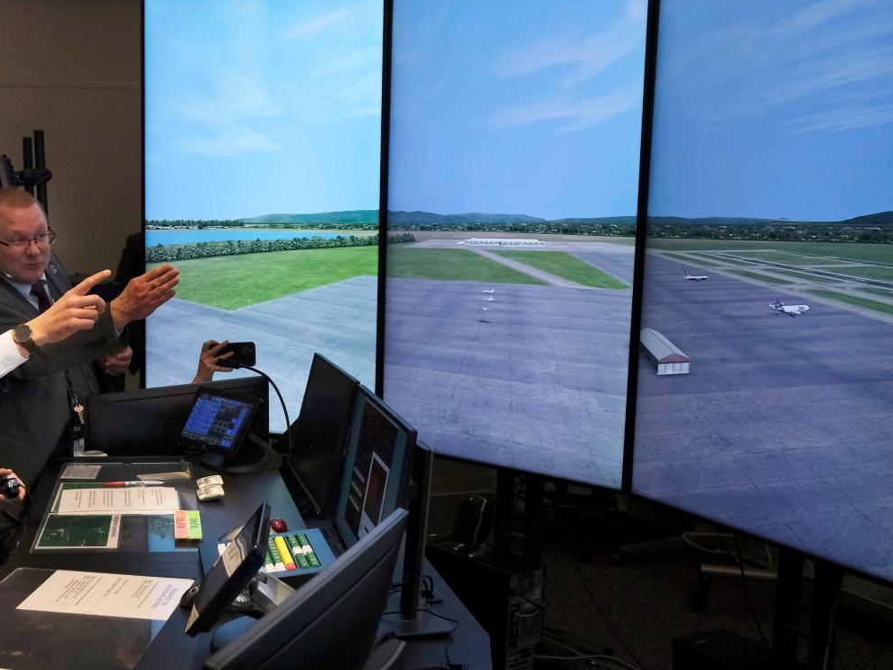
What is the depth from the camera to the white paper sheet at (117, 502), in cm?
234.0
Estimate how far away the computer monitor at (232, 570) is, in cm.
142.1
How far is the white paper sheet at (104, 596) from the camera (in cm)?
178.7
